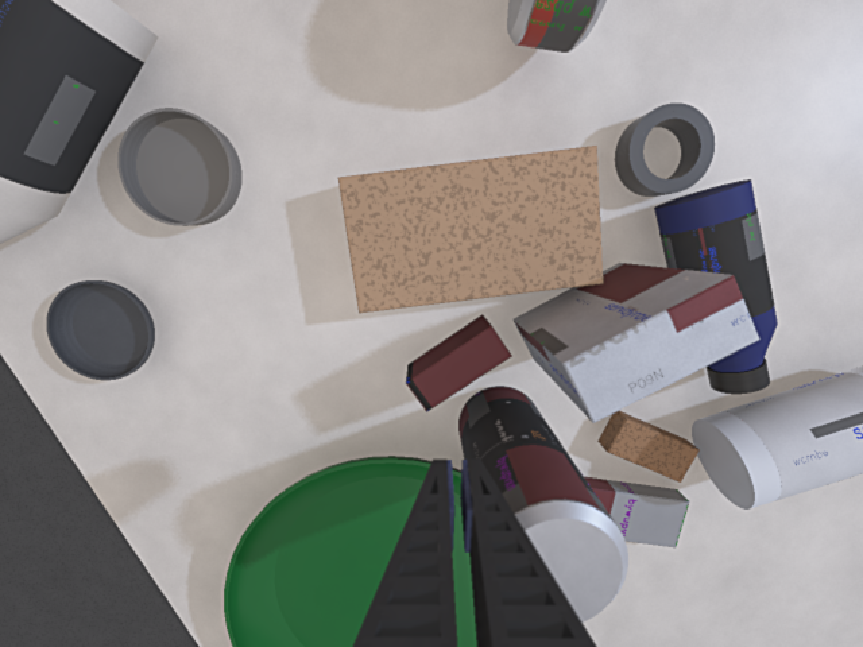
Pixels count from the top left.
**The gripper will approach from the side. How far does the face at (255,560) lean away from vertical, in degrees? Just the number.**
53

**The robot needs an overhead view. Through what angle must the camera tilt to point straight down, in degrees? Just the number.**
11

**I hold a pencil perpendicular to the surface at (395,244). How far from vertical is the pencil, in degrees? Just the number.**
0

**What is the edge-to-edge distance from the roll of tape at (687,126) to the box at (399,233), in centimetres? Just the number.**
2

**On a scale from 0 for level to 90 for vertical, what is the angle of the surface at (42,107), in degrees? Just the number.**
47

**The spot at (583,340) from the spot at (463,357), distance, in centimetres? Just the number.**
7

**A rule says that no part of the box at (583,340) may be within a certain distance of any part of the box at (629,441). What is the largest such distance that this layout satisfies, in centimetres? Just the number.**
6

